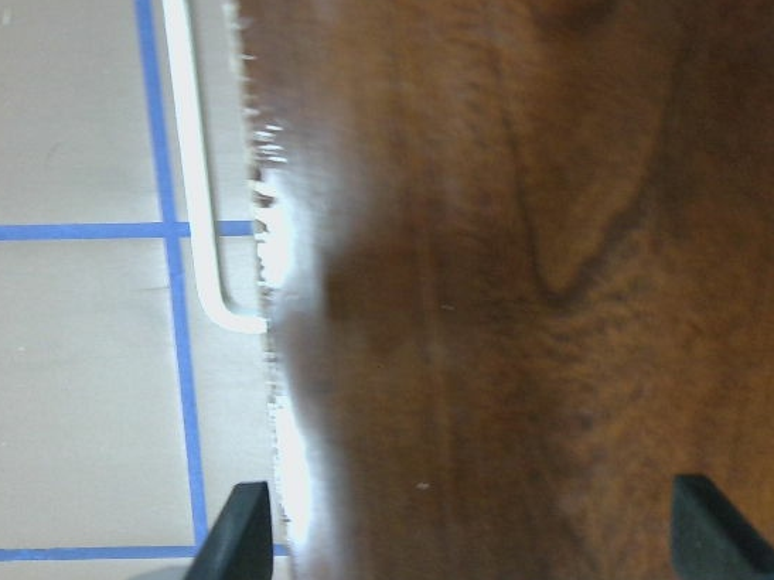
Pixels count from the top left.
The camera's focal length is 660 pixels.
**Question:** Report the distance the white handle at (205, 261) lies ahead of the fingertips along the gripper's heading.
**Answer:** 27.5 cm ahead.

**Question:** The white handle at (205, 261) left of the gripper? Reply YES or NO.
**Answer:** YES.

